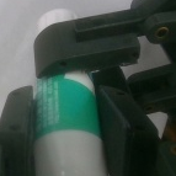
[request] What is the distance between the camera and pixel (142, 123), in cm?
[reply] 7 cm
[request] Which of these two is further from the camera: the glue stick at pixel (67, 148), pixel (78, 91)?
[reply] pixel (78, 91)
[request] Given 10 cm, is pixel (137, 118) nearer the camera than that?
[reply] yes
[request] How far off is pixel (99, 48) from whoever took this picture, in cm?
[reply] 9 cm
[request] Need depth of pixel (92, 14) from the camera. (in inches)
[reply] 9 in
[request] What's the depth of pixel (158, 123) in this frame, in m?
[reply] 0.22 m
